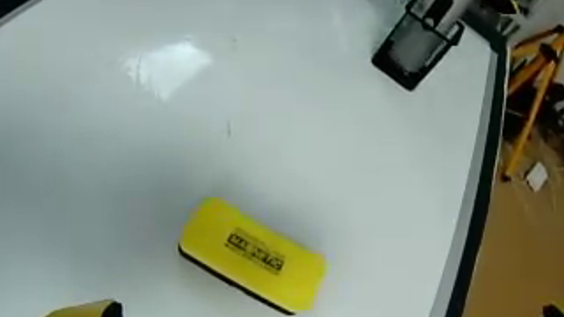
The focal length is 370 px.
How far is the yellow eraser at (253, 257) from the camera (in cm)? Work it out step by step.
True size ≈ 10.9 cm
Edges: (188, 221), (316, 293)
Size in pixels = √((316 − 188)² + (293 − 221)²) = 147 px
Depth = focal length × true size ÷ size in pixels = 370 × 10.9 ÷ 147 = 27.4 cm
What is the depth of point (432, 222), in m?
0.38
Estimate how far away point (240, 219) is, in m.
0.27
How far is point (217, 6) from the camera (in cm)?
43.3
